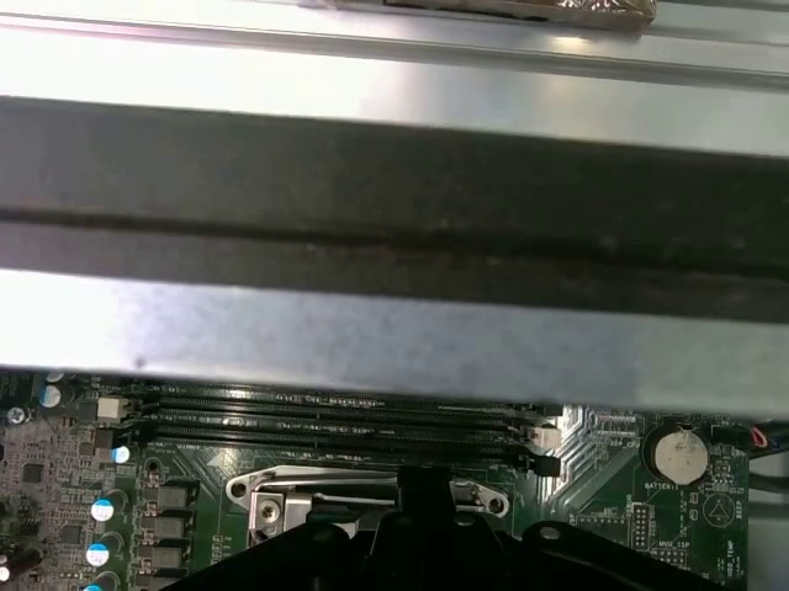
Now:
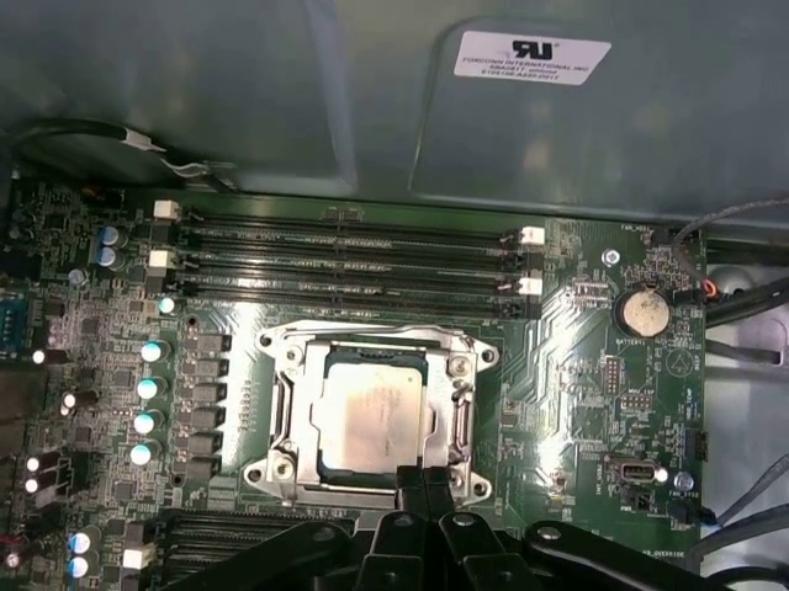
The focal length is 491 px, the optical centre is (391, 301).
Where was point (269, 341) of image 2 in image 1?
[242, 489]
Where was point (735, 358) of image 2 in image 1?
[780, 493]
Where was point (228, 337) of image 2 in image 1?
[195, 485]
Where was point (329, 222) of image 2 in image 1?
hidden
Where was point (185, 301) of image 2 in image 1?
[144, 442]
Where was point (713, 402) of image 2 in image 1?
[758, 546]
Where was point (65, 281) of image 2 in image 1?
[4, 419]
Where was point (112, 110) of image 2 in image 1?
hidden
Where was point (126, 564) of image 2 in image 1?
out of view
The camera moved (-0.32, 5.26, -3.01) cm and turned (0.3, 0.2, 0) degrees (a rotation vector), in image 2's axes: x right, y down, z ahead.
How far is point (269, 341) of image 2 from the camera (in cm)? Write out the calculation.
Match in image 1: (242, 489)
Lens distortion: small
Without the rotation = (242, 489) rotated by (-0.3, -0.2, 0) degrees = (240, 492)
Shift in y = 492 - 341 = 151 px
Pixels from centre = 492 - 301 = 191 px
Depth = (focal length * move down - pixels from centre * move ahead) / shift = (491 * 5.26 - 191 * (-3.01)) / 151 = (2582.66 - (-574.91)) / 151 = 3157.57 / 151 = 20.9 cm
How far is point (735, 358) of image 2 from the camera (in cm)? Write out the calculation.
Match in image 1: (780, 493)
Lens distortion: small
Without the rotation = (780, 493) rotated by (-0.3, -0.2, 0) degrees = (778, 495)
Shift in y = 495 - 358 = 137 px
Pixels from centre = 495 - 301 = 194 px
Depth = (focal length * move down - pixels from centre * move ahead) / shift = (491 * 5.26 - 194 * (-3.01)) / 137 = (2582.66 - (-583.94)) / 137 = 3166.6 / 137 = 23.1 cm
